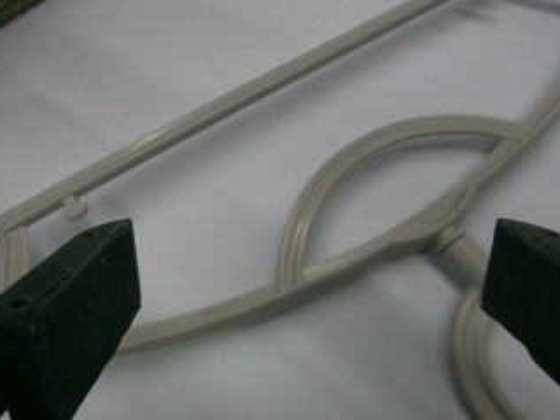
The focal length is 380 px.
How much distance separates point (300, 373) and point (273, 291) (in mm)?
30

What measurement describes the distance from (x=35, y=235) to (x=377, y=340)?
0.508ft

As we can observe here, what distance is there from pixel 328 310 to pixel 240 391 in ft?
0.133

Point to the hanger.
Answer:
(394,132)

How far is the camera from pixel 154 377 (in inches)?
5.26

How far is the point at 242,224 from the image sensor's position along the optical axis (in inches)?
6.33

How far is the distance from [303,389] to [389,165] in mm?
97

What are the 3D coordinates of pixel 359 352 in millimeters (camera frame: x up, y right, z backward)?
(-49, 27, -129)

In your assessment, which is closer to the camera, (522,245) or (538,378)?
(522,245)

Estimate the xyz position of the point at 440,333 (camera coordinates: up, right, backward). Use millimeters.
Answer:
(-42, 54, -129)

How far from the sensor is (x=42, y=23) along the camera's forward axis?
266 mm

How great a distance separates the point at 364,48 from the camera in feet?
0.680

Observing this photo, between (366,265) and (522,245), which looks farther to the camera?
(366,265)

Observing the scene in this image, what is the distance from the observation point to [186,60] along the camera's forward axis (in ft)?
0.732

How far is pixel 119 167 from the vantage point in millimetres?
185

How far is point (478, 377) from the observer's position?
0.394 ft

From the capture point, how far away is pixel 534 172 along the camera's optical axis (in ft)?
0.511

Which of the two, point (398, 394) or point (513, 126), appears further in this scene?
point (513, 126)
